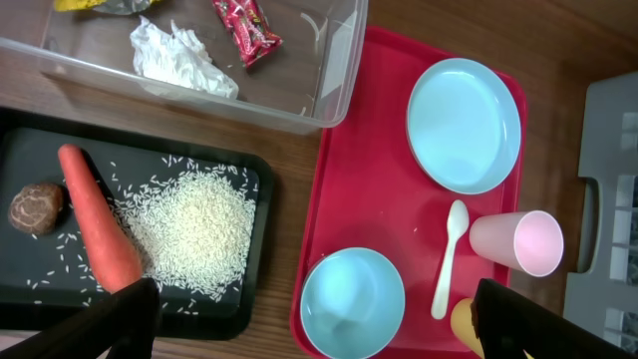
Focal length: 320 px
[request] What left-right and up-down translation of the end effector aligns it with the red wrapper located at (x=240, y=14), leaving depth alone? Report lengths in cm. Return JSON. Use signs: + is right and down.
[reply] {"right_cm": -9, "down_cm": -8}
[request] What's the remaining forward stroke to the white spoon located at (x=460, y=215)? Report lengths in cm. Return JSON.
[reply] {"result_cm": 30}
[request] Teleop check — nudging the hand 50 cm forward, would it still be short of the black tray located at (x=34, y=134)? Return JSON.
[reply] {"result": false}
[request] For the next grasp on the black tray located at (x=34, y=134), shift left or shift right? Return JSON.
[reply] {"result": "left"}
